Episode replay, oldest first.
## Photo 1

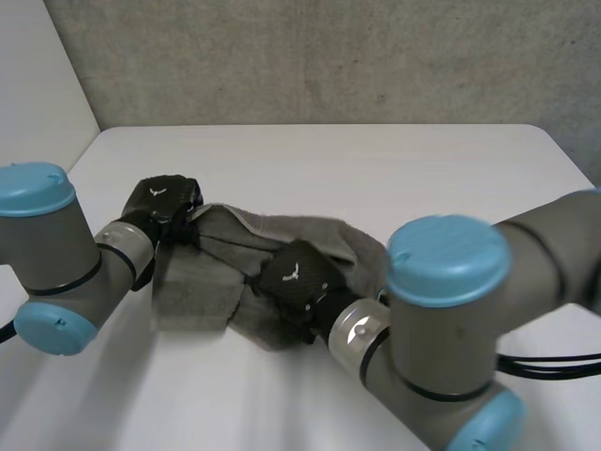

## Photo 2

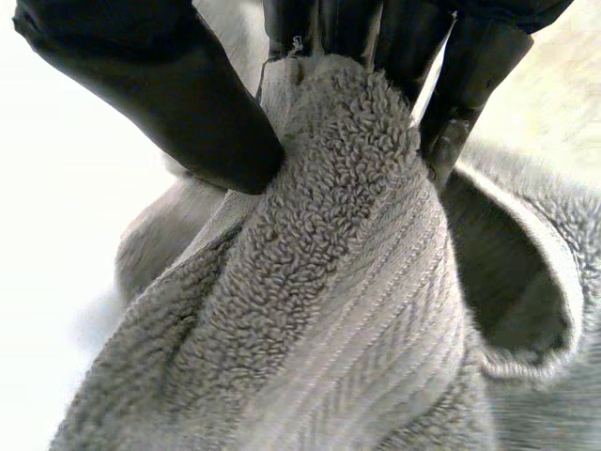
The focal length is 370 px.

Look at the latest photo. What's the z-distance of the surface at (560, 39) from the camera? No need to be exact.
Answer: 67 cm
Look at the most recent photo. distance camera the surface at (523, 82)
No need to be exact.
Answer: 71 cm
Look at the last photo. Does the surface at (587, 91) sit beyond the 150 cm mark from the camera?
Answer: No
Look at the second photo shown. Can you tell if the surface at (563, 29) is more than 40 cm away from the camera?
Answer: Yes
